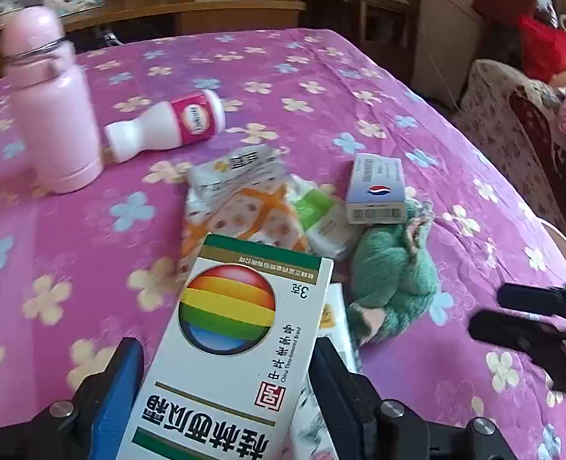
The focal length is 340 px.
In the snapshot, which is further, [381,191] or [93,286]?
[381,191]

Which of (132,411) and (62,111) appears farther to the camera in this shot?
(62,111)

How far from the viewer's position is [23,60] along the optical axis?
0.163 m

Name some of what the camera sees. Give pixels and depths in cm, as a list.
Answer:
- pink label [197,117]: 29.3 cm
- round red-and-blue logo [376,191]: 25.1 cm
- domed cap [31,31]: 15.5 cm

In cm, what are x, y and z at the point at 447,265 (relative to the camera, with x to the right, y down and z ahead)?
(14.9, 2.8, 27.3)

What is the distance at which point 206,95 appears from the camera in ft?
0.978

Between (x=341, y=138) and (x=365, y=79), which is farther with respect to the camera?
(x=365, y=79)

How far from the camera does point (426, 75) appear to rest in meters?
1.532

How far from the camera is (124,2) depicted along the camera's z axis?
1051mm

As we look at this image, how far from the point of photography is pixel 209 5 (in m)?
1.103

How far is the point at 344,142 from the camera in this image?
0.370 m

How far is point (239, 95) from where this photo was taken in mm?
411

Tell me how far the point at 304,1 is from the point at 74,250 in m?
1.749

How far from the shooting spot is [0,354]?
15.4 cm

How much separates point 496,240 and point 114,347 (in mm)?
372

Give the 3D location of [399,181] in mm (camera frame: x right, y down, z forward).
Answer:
(96, -40, 259)

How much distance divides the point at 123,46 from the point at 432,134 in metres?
0.572

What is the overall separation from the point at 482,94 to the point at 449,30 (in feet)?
2.627
